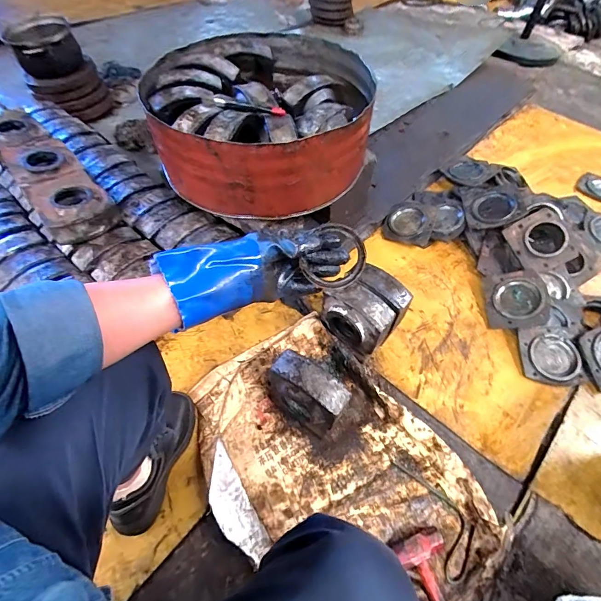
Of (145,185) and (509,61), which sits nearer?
(145,185)

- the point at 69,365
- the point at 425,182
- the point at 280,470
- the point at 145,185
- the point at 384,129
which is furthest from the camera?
the point at 384,129

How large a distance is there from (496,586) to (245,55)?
4.509ft

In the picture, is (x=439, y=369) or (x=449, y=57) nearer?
(x=439, y=369)

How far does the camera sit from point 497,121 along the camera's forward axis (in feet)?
4.923

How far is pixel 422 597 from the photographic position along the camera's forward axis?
1.988 feet

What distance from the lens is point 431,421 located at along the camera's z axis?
78.9 cm

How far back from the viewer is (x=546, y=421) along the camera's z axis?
78.0cm

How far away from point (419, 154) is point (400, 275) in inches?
24.79

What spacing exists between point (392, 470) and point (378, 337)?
268 mm

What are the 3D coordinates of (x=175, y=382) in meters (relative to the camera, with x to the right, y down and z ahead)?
(-0.292, 0.191, 0.839)

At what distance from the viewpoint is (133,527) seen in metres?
0.643

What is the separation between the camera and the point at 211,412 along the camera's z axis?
775mm

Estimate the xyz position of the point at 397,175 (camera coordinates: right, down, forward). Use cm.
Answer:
(34.6, -44.8, 128.5)

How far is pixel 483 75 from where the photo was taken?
1.699m

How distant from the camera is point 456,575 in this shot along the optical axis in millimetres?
625

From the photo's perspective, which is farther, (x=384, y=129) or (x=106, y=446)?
(x=384, y=129)

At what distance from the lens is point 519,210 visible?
985 millimetres

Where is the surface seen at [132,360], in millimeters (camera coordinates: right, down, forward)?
(-185, 66, 398)

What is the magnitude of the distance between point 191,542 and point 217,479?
11.1 cm

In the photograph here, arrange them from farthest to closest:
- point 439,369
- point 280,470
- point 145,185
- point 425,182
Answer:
point 425,182 > point 145,185 > point 439,369 > point 280,470

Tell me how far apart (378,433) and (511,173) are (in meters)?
1.029

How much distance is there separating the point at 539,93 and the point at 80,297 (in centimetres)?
216.2
